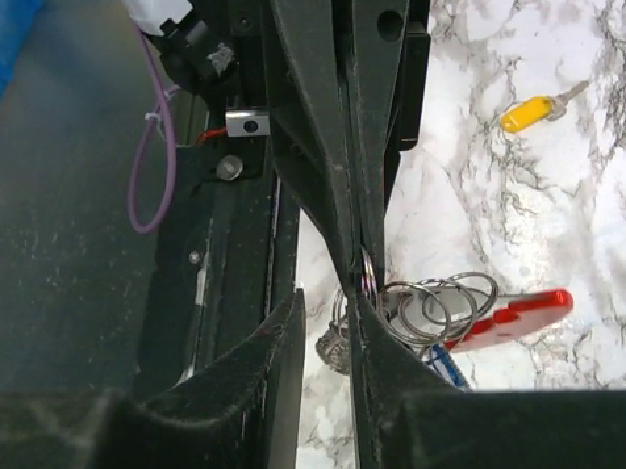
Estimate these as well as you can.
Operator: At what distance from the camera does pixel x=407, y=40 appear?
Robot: 18.1 centimetres.
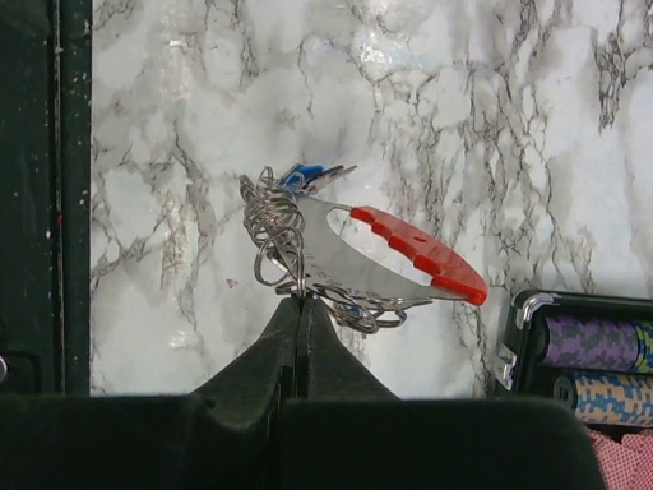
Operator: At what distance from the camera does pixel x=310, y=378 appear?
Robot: 8.7 centimetres.
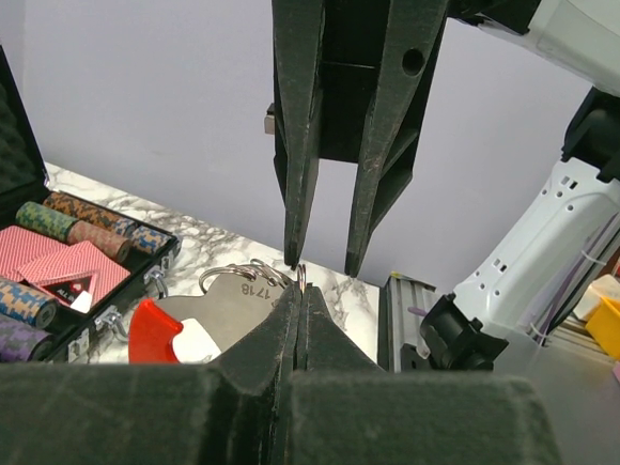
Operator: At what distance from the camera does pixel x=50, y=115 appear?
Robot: 77.0 centimetres.
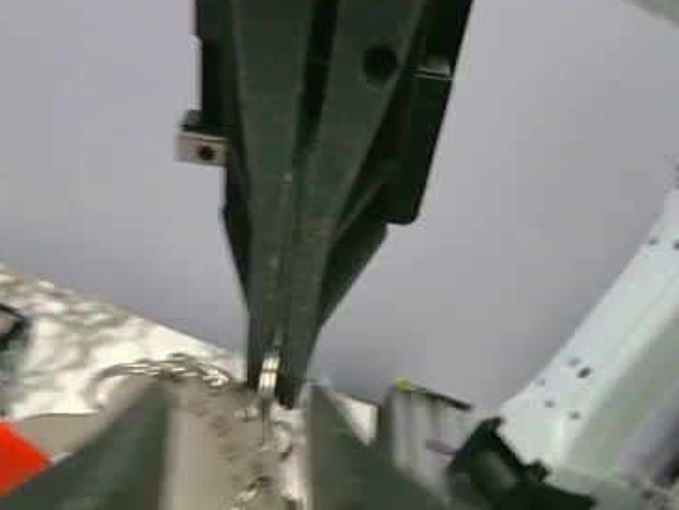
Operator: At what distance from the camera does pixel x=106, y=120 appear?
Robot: 72.4 centimetres.
